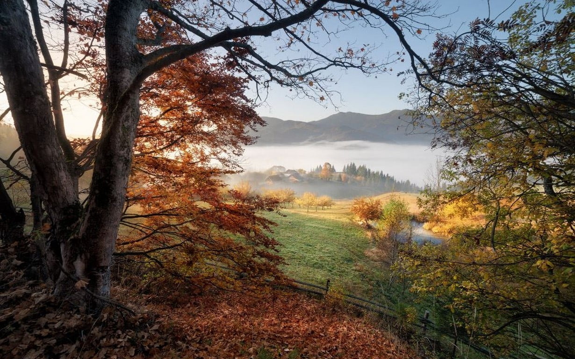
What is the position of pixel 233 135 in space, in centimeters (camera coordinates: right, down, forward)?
(-161, -132, 636)

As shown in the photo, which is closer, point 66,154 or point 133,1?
point 133,1

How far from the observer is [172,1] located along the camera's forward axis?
4.84 meters

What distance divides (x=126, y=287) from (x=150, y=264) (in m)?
0.86

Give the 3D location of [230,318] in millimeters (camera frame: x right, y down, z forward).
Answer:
(-1811, 4384, 6758)

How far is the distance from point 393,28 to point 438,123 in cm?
316

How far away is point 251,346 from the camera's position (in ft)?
16.0

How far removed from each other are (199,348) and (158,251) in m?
4.40

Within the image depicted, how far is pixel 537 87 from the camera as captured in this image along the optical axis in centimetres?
283

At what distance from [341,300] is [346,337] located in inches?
189

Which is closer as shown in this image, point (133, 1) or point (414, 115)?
point (133, 1)

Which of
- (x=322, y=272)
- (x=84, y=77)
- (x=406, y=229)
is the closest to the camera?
(x=84, y=77)

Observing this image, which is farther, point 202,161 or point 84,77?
point 202,161

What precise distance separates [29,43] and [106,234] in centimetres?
239

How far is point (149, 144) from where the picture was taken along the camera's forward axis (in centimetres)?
562

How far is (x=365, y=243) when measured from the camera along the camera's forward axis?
2548 cm

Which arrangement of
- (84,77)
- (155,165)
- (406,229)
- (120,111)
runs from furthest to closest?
1. (406,229)
2. (155,165)
3. (84,77)
4. (120,111)

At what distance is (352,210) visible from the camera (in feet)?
102

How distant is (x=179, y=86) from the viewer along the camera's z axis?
17.4ft

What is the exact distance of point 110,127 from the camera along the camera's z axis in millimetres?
2643

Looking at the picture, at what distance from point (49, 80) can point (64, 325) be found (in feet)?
14.4

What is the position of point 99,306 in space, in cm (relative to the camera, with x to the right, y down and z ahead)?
(-273, 184, 311)

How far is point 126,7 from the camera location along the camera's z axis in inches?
108
